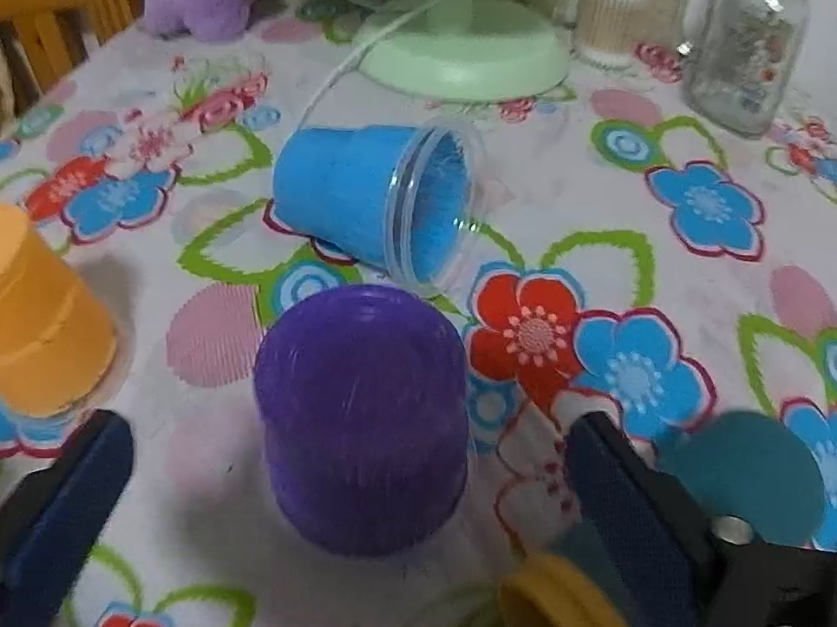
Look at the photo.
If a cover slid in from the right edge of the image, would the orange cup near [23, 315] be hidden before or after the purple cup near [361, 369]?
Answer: After
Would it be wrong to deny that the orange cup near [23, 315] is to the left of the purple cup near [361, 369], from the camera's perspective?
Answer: Yes
